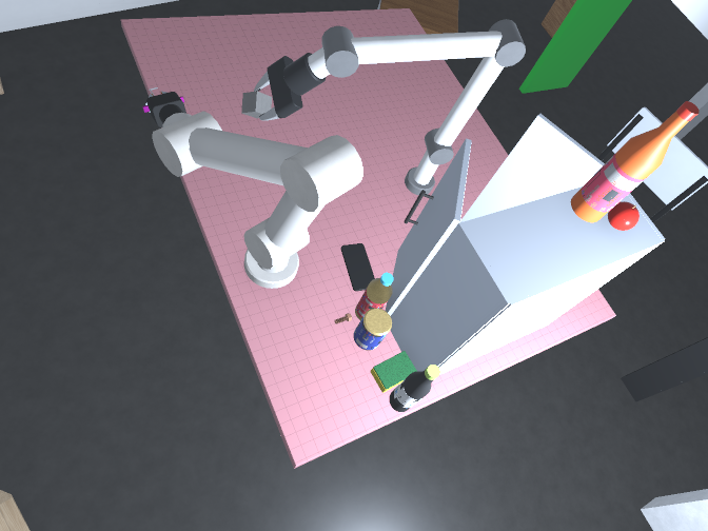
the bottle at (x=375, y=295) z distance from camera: 127 centimeters.
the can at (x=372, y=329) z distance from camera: 126 centimeters.
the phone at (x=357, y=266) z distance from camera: 146 centimeters.
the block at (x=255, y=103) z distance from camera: 126 centimeters.
